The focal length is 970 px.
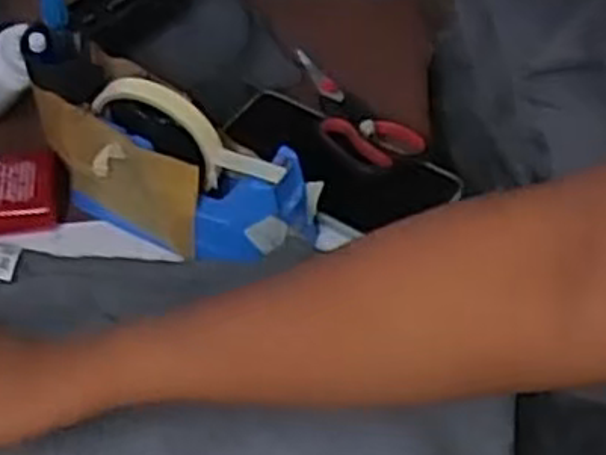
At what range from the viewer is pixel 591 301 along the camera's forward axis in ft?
1.174

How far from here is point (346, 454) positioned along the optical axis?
49.6 centimetres

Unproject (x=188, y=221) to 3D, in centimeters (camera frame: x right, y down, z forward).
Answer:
(-7.1, -0.4, 59.6)

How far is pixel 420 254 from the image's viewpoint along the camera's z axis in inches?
15.51

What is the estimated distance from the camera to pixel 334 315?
40.5 cm

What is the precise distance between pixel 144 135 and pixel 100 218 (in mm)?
85

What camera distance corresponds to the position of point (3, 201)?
2.023 ft

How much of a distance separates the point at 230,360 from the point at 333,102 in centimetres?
31.5

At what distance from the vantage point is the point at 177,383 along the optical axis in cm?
43.8

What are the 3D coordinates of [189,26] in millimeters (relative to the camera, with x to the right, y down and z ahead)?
(-81, -143, 685)

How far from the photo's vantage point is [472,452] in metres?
0.519

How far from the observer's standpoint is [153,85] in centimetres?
56.9

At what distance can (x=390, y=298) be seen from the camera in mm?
396

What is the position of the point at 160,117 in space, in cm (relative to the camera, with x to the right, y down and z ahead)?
(-8.5, -6.6, 57.4)
